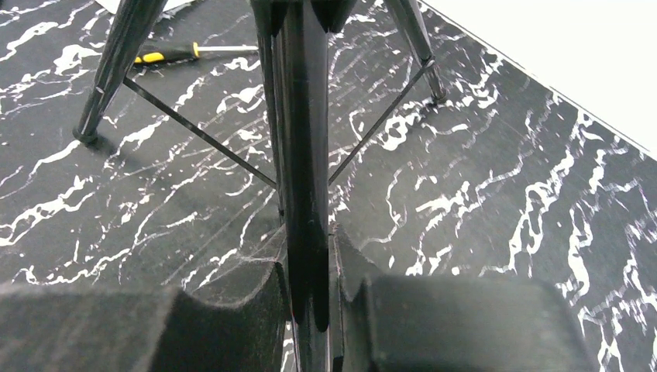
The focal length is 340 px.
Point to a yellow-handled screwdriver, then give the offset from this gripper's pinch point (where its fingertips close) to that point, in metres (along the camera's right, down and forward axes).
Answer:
[167, 54], offset (-0.161, -0.158, 0.198)

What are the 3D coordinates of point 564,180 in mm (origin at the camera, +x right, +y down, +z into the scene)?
(248, -10, 351)

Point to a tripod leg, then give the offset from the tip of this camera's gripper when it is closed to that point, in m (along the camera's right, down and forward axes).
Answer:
(303, 156), offset (0.001, -0.026, -0.060)

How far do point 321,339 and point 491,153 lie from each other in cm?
30.4

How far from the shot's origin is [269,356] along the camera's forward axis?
72 mm

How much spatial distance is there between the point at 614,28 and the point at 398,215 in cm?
29.6

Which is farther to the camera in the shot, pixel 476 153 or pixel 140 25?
pixel 476 153

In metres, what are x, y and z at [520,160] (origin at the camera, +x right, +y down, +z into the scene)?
(0.203, -0.031, 0.355)

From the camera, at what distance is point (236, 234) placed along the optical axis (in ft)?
0.98

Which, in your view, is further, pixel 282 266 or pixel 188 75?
pixel 188 75

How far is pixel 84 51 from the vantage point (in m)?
0.35

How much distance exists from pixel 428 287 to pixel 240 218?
11.22 inches

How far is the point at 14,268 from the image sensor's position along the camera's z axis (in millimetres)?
271

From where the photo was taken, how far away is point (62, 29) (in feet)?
1.18

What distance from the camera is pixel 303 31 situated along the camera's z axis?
0.246 feet

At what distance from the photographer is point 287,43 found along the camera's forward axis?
2.97 inches

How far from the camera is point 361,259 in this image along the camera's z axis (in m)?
0.10
